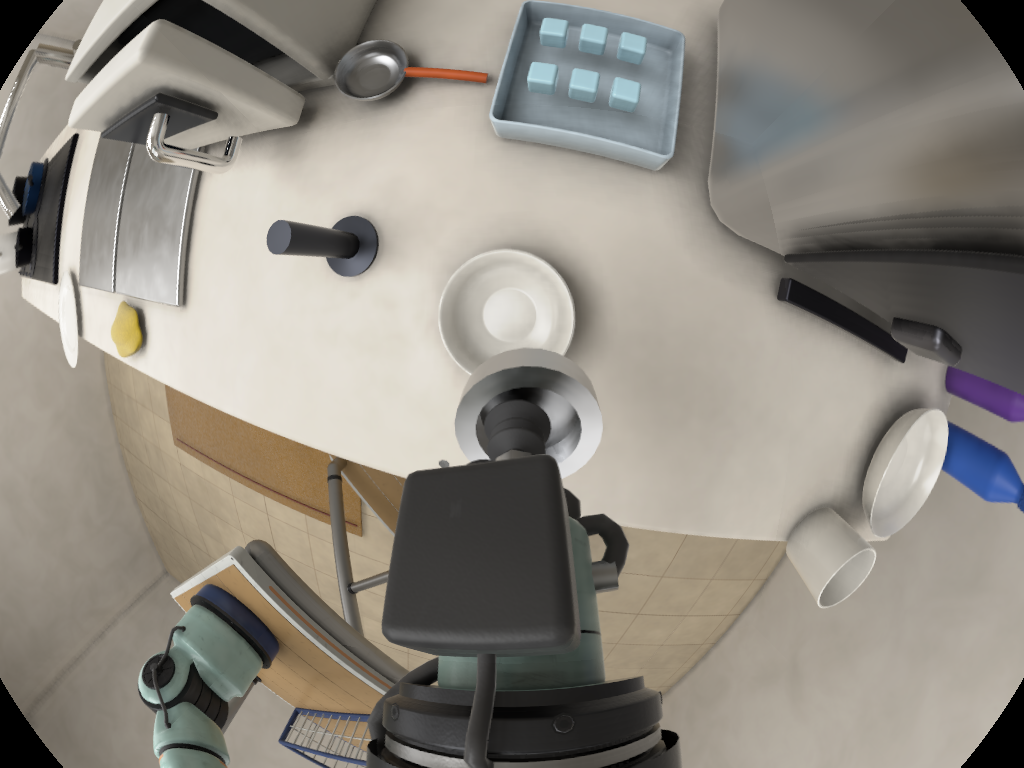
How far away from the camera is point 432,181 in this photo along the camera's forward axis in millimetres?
261

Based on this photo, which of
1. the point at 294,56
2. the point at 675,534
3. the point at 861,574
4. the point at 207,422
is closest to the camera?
the point at 294,56

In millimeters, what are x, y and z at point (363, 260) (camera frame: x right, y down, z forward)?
(-130, -108, 280)

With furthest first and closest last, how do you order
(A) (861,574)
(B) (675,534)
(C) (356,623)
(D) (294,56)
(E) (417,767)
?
(B) (675,534)
(C) (356,623)
(A) (861,574)
(D) (294,56)
(E) (417,767)

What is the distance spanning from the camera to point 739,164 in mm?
161

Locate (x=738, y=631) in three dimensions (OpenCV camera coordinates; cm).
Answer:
(131.9, 144.1, 141.9)

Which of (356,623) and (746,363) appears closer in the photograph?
(746,363)

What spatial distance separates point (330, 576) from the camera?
166.6cm

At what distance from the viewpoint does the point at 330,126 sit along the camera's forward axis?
0.820ft

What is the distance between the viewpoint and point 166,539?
2.013 m

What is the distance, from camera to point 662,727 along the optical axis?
1544 millimetres

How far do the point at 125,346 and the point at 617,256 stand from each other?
2.361ft

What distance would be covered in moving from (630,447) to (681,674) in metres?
2.609

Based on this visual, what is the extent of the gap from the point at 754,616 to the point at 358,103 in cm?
243.0

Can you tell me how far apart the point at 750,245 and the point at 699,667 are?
2600 mm

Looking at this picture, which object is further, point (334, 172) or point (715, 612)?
point (715, 612)

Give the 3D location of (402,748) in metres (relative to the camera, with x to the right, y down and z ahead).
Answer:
(-0.020, 0.066, 0.038)

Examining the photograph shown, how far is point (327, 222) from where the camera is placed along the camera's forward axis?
277 millimetres

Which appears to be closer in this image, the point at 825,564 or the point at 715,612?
the point at 825,564

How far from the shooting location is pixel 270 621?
36.3 cm

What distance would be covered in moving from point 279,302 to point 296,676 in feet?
2.172

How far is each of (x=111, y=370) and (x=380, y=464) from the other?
3.371m

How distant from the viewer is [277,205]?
276 mm
